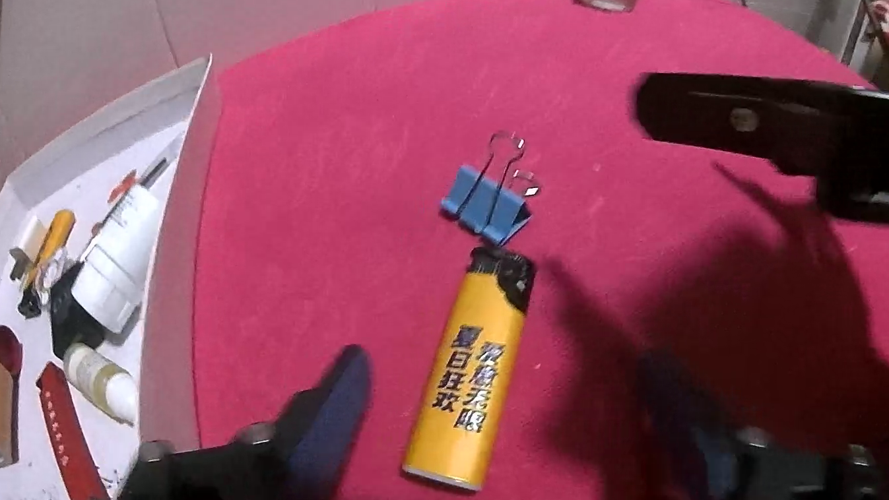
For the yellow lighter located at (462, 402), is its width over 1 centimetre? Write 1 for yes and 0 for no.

1

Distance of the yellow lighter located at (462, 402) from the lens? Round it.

roughly 11 centimetres

